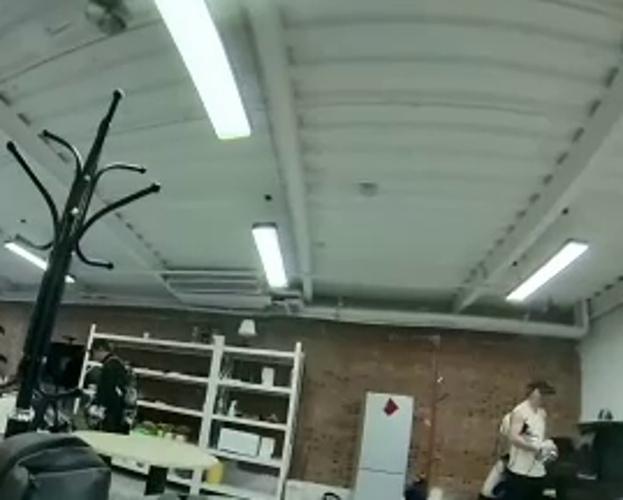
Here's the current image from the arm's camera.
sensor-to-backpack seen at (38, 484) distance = 1.1 ft
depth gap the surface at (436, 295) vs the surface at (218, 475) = 4.3 ft
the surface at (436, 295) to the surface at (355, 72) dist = 10.9 ft
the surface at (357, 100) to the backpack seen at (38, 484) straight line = 7.6 ft
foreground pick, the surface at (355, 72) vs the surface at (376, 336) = the surface at (355, 72)
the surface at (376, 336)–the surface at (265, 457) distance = 6.8 ft
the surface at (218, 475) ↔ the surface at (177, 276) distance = 8.5 ft
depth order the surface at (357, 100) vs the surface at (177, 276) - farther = the surface at (177, 276)
